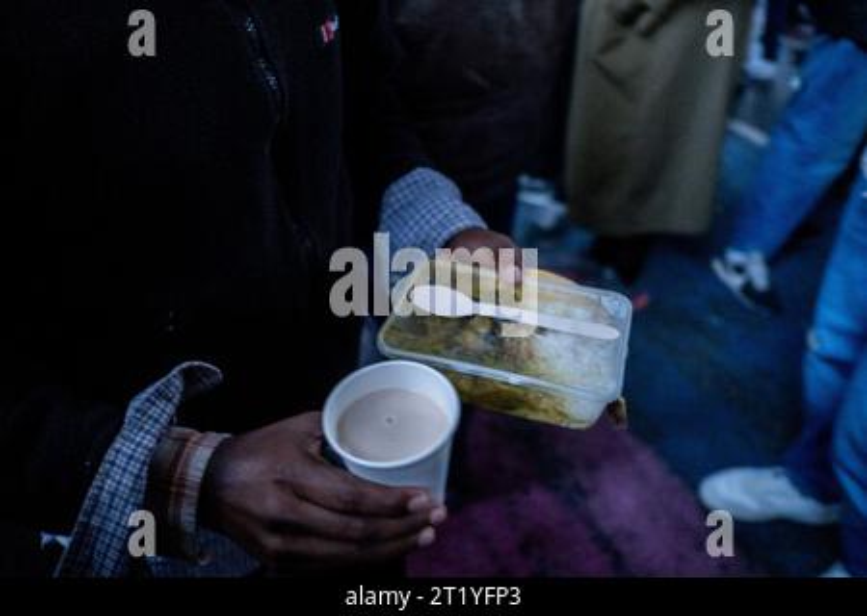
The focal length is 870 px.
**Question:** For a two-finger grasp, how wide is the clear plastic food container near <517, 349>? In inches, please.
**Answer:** 4.1 in

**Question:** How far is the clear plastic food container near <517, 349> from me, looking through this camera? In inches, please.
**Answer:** 24.9 in

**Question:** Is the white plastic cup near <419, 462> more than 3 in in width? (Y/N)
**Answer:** Y

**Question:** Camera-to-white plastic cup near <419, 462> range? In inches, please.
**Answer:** 22.6 in

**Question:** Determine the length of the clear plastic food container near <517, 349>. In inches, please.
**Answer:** 6.9 in

